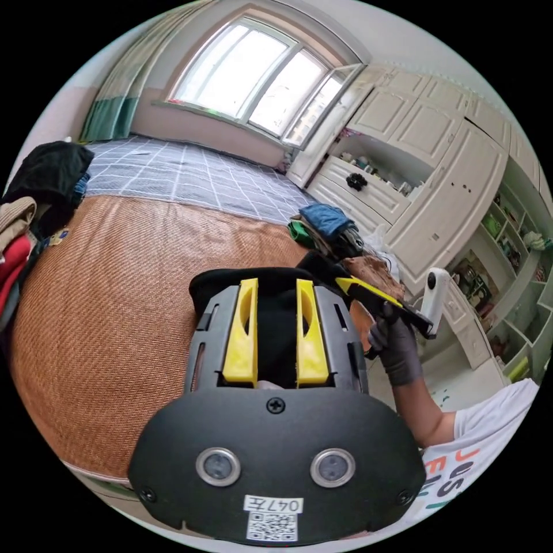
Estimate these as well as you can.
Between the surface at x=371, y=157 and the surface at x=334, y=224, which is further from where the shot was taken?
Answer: The surface at x=371, y=157.
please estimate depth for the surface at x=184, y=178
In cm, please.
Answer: 74.9 cm.
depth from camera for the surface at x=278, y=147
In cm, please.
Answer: 211.7 cm.
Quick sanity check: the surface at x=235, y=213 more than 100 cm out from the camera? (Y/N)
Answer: N.
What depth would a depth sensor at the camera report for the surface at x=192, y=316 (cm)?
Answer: 30.9 cm.
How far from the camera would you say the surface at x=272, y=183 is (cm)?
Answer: 173.0 cm.
